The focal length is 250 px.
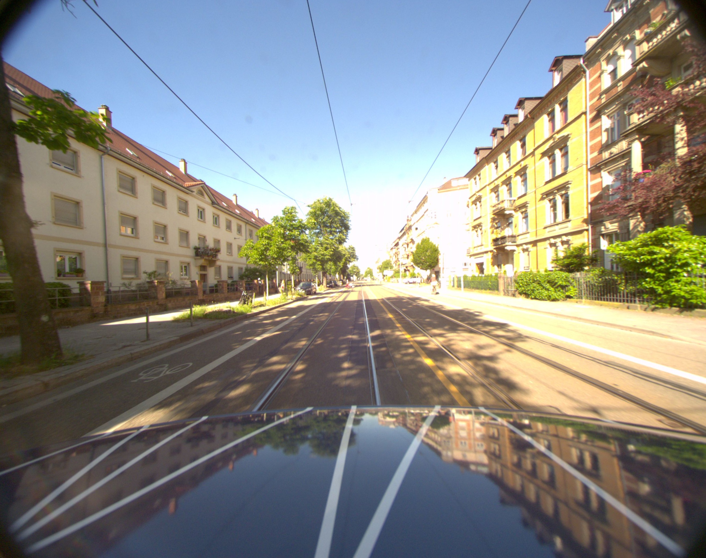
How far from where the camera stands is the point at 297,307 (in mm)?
15876

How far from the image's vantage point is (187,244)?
23.6 m

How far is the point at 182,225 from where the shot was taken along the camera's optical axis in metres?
22.8

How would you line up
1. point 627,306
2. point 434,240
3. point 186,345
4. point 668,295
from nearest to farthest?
point 186,345
point 668,295
point 627,306
point 434,240

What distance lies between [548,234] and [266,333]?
23.1m

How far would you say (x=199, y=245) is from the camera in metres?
25.2

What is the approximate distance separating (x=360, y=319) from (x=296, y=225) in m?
14.9

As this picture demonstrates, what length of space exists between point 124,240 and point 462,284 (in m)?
27.0

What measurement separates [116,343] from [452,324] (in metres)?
10.2

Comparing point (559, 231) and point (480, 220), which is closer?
point (559, 231)

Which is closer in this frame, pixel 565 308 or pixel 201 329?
pixel 201 329

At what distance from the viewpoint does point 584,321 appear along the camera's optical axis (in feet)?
26.3

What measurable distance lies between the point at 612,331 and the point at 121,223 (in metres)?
26.1

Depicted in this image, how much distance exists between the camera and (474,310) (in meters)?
11.4

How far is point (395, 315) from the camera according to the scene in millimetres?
10495

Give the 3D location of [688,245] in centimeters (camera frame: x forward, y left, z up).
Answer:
(749, -1010, 108)

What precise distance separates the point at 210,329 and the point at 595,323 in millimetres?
12487

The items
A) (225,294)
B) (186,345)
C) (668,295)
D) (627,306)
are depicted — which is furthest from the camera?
(225,294)

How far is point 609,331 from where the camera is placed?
6972 mm

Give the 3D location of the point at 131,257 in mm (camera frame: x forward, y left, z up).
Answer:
(17640, 15847, 1761)

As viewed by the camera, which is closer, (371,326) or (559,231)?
(371,326)

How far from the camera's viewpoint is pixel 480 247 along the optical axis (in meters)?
32.2

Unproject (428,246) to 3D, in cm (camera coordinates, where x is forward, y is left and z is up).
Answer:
(4736, -1420, 670)
